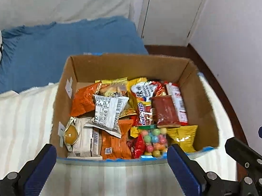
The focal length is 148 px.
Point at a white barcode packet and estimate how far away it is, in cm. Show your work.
Location: (107, 112)
Endpoints: (109, 130), (110, 97)
Size in the image = sqrt((110 - 109)^2 + (130 - 97)^2) = 33 px
Physical size: about 7.6 cm
Distance from the camera = focal length * physical size / size in the image = 148 * 7.6 / 33 = 34.1 cm
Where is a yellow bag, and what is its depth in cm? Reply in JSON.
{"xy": [183, 137], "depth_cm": 31.3}
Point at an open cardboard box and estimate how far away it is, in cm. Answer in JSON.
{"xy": [203, 106], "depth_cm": 31.6}
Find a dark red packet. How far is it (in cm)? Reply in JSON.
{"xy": [165, 110], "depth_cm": 34.5}
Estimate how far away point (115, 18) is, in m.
1.448
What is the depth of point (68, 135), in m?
0.309
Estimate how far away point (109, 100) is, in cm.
33.7
